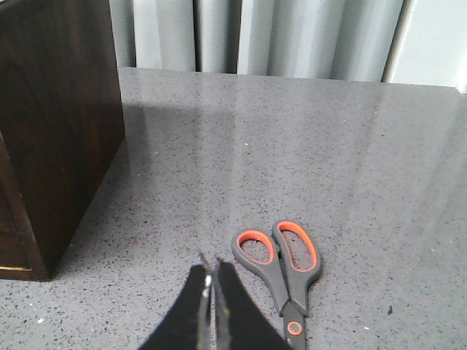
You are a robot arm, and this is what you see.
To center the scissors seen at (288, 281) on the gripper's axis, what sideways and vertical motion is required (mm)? right by 66; down by 121
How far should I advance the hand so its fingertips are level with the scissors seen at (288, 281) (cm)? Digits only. 18.1
